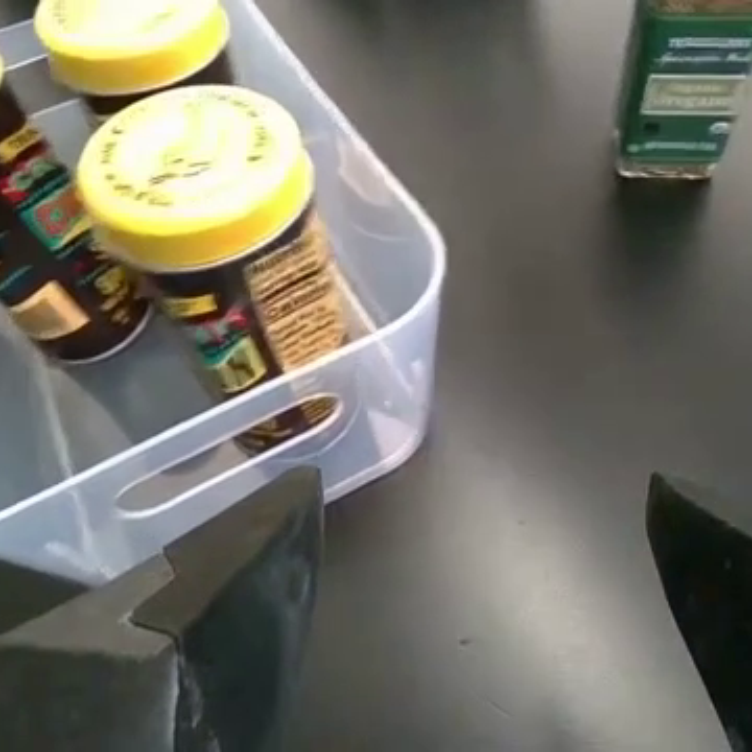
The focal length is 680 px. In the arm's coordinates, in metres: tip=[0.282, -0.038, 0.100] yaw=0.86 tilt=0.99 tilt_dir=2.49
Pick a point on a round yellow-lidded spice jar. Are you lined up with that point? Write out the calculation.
Round yellow-lidded spice jar: pixel (197, 189)
Spot straight below the gripper: (495, 660)
Error right in the image ≈ -0.058 m
Error up in the image ≈ 0.067 m
Image right, in the arm's axes = (cos(yaw), sin(yaw)) = (cos(0.86), sin(0.86)) = (0.652, 0.758)
Image up, in the arm's axes = (-sin(yaw), cos(yaw)) = (-0.758, 0.652)
Move = error right × image right + error up × image up = -0.058 × (0.652, 0.758) + 0.067 × (-0.758, 0.652) = (-0.089, 0.000) m
Goal = tip + move = (0.282, -0.038) + (-0.089, 0.000) = (0.193, -0.038) m
Distance to move = √((-0.089)² + 0.000²) = 0.089 m
Lined up (within 0.02 m)? 0.089 ≥ 0.02, so no
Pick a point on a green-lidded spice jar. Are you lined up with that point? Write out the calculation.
Green-lidded spice jar: pixel (694, 44)
Spot straight below the gripper: (495, 660)
Error right in the image ≈ 0.083 m
Error up in the image ≈ 0.193 m
Image right, in the arm's axes = (cos(yaw), sin(yaw)) = (cos(0.86), sin(0.86)) = (0.652, 0.758)
Image up, in the arm's axes = (-sin(yaw), cos(yaw)) = (-0.758, 0.652)
Move = error right × image right + error up × image up = 0.083 × (0.652, 0.758) + 0.193 × (-0.758, 0.652) = (-0.092, 0.189) m
Goal = tip + move = (0.282, -0.038) + (-0.092, 0.189) = (0.190, 0.151) m
Distance to move = √((-0.092)² + 0.189²) = 0.210 m
Lined up (within 0.02 m)? 0.210 ≥ 0.02, so no
